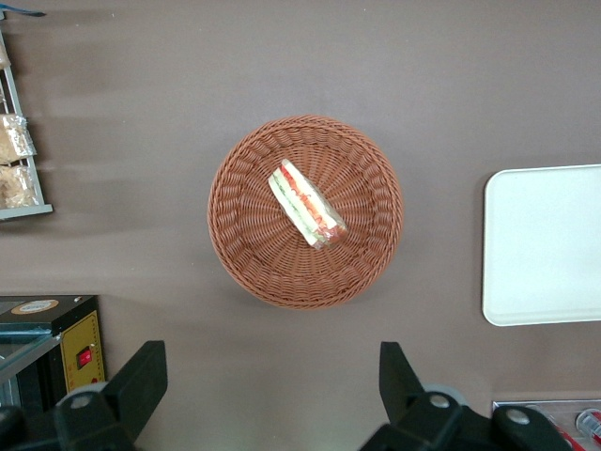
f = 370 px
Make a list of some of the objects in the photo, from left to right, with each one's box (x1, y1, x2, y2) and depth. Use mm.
- plastic-wrapped bread: [0, 114, 35, 164]; 543 mm
- plastic-wrapped bread: [0, 165, 40, 209]; 552 mm
- black yellow toaster machine: [0, 295, 105, 415]; 511 mm
- brown wicker basket: [208, 116, 403, 309]; 600 mm
- plastic-wrapped bread: [269, 159, 347, 249]; 480 mm
- white rectangular tray: [483, 164, 601, 326]; 609 mm
- white rectangular tray: [492, 399, 601, 451]; 649 mm

